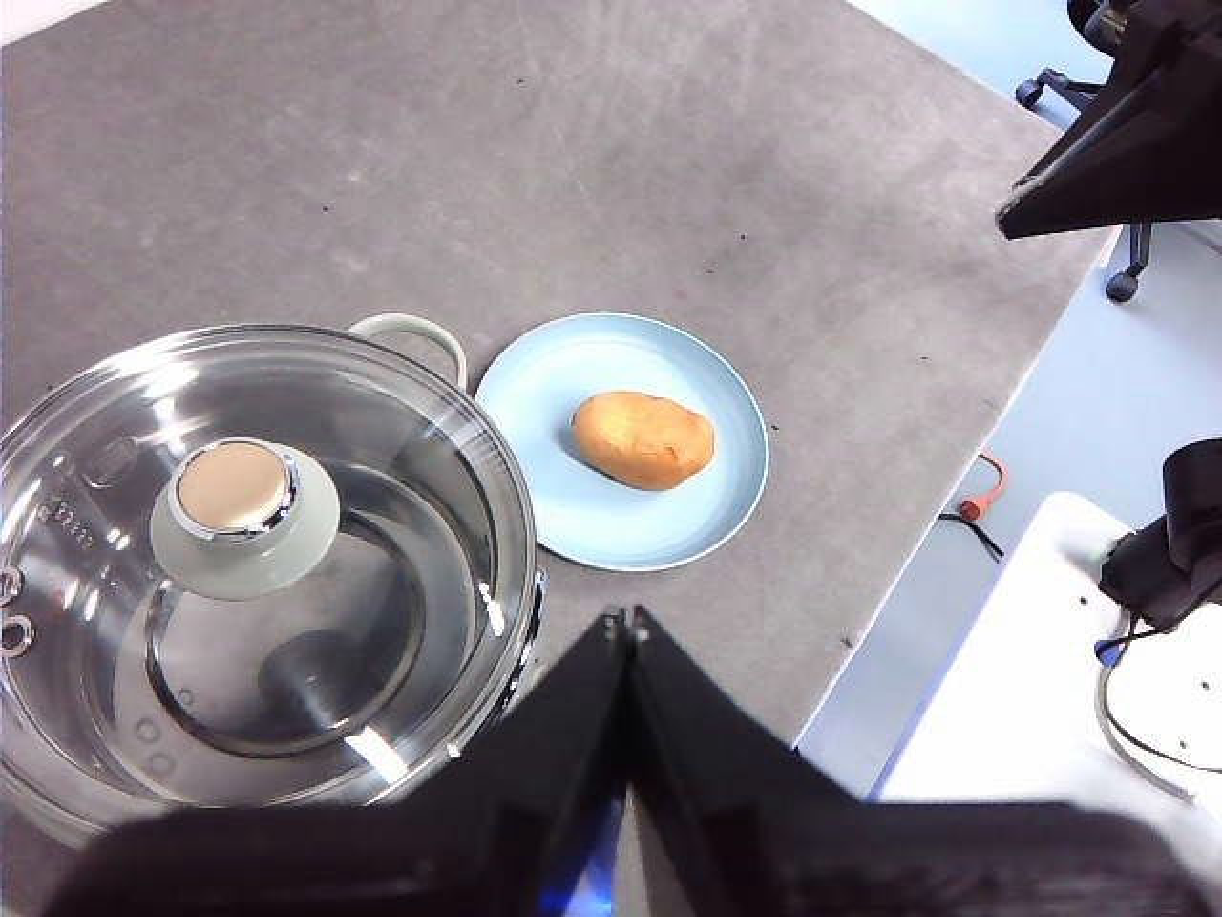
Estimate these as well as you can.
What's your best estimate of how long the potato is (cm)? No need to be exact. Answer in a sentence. I make the potato about 9 cm.
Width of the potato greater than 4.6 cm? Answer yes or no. Yes
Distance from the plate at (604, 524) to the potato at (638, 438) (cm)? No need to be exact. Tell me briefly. 6 cm or so.
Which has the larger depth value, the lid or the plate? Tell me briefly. Looks like the plate.
